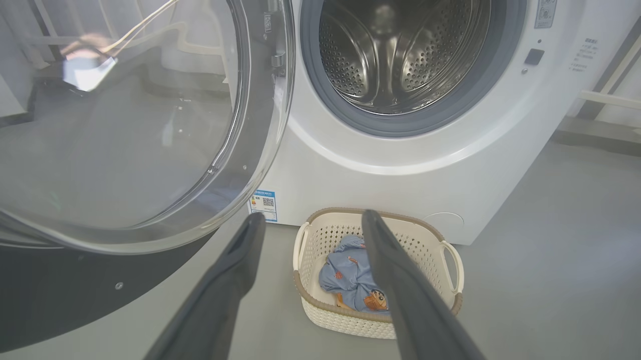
range to point (307,272): 51.1 cm.
real distance point (307,272) to point (575,206): 92.2 cm.
nearer to lens (point (356,103) / point (585,223)): Point (356,103).
